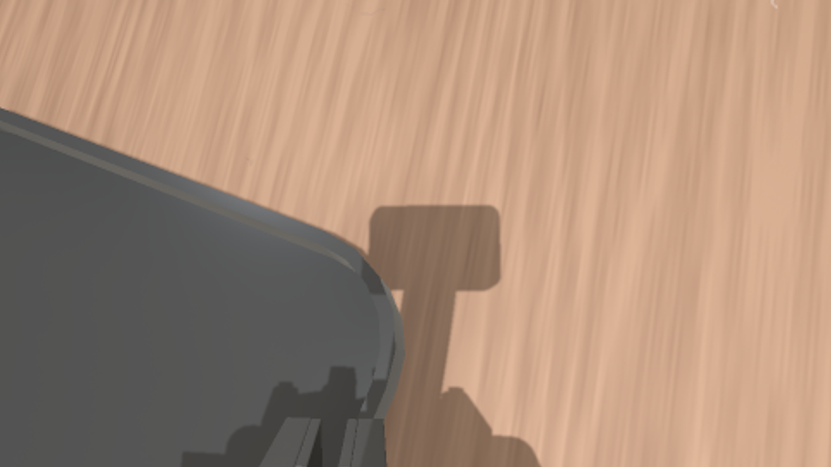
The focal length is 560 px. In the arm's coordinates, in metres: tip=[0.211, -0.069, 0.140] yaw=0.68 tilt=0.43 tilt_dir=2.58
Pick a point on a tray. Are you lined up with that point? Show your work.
Tray: pixel (76, 354)
Where the gripper would land: (382, 441)
Gap right in the image: about -0.112 m
Gap up in the image: about 0.029 m
Image right, in the arm's axes = (cos(yaw), sin(yaw)) = (cos(0.68), sin(0.68)) = (0.778, 0.629)
Image up, in the arm's axes = (-sin(yaw), cos(yaw)) = (-0.629, 0.778)
Move = gap right * image right + gap up * image up = -0.112 * (0.778, 0.629) + 0.029 * (-0.629, 0.778) = (-0.105, -0.048) m
Goal = tip + move = (0.211, -0.069) + (-0.105, -0.048) = (0.106, -0.117) m
Length of the move = sqrt((-0.105)^2 + (-0.048)^2) = 0.115 m
Lined up (within 0.02 m)? 0.115 >= 0.02, so no
